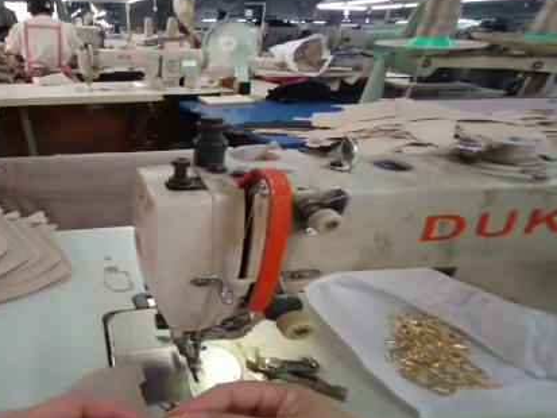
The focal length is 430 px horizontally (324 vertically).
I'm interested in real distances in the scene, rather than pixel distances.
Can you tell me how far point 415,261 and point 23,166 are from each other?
0.927m

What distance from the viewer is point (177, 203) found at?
0.207 m

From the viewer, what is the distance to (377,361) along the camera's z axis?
1.253ft

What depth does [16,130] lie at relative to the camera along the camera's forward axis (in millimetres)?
1886

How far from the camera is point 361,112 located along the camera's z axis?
1370 millimetres

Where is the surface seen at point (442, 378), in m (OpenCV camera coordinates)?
(0.122, 0.175, 0.373)

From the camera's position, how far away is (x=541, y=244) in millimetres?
306

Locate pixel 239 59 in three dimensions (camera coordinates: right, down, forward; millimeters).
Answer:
(-238, -1145, 2569)

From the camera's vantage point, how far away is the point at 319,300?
0.455 metres

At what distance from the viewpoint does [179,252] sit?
21.8 centimetres

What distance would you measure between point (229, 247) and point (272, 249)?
0.037 metres

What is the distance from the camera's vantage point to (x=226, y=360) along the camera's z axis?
1.143 ft

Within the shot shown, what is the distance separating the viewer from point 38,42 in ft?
8.233

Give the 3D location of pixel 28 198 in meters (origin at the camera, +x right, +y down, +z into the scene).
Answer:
(-0.608, -0.035, 0.958)
